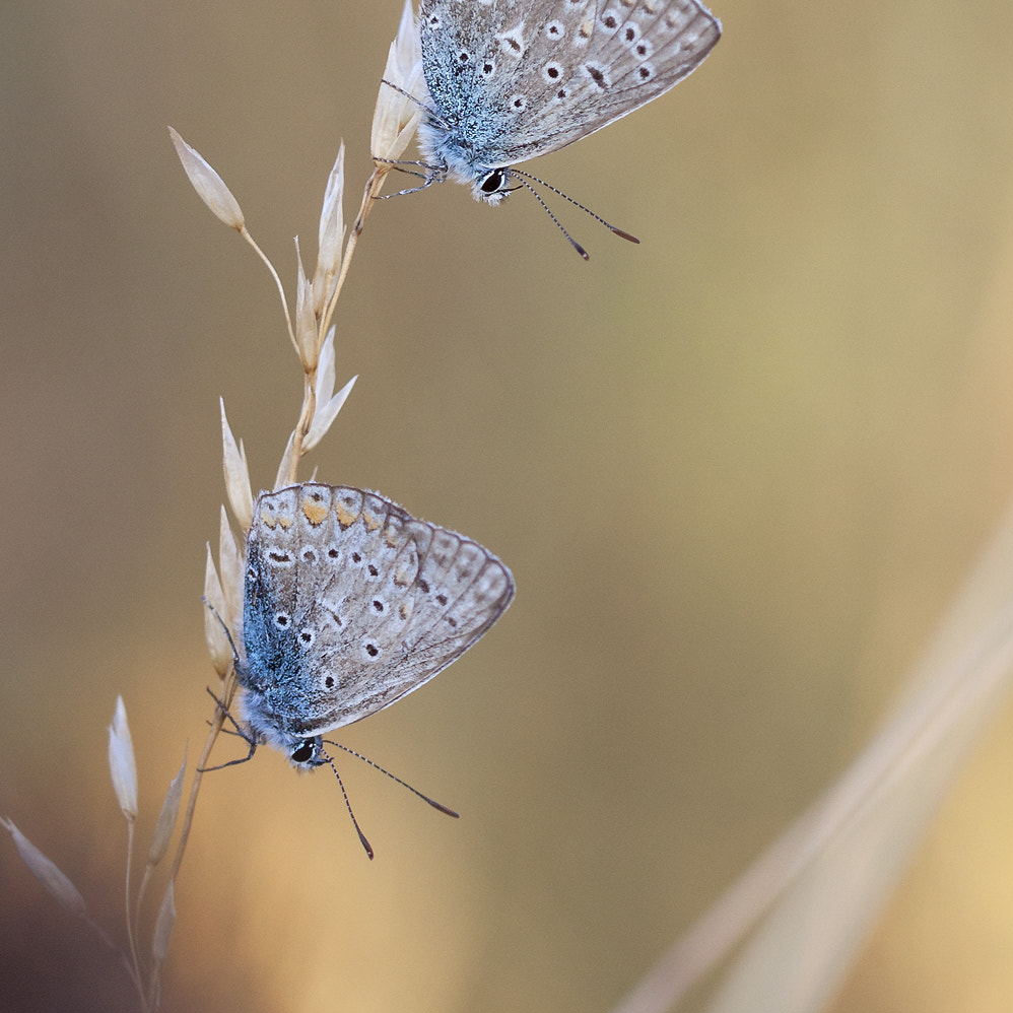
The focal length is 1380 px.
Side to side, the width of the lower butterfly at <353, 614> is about 1.5 cm.
